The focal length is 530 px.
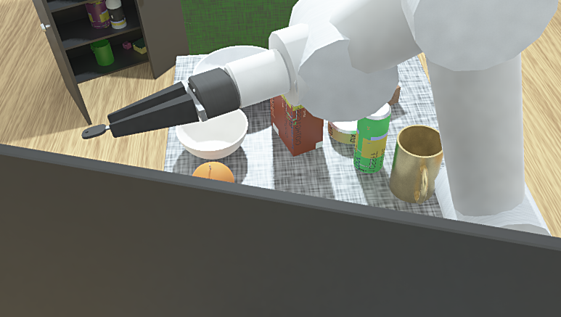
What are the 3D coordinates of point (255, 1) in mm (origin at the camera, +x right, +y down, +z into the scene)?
(-67, -424, 1446)

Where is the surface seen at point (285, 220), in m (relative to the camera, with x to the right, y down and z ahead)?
(0.003, 0.033, 0.283)

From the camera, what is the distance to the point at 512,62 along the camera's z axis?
1.553ft

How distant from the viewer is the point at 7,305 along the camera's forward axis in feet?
1.522

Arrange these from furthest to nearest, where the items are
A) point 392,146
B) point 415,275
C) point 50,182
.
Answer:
point 392,146 > point 50,182 > point 415,275

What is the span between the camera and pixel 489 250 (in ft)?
0.852

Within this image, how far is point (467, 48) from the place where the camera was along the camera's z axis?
42.8cm

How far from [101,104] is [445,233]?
2092mm

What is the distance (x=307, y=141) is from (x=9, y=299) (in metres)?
0.606

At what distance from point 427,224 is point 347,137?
730mm

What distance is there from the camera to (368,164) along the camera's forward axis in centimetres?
92.6

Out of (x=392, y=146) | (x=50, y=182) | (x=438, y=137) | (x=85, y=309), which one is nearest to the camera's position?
(x=50, y=182)

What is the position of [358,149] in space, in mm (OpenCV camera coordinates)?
(134, -16, 917)

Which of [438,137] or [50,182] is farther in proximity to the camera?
[438,137]

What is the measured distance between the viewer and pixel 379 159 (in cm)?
92.3

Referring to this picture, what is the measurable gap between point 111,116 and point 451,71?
0.341 metres

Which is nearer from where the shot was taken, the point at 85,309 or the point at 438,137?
the point at 85,309

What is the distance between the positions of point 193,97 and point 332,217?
32.0 centimetres

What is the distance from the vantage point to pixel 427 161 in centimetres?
82.6

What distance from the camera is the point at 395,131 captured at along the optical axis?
3.355ft

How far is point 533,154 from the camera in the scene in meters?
1.905

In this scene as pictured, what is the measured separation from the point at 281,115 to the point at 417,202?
11.34 inches
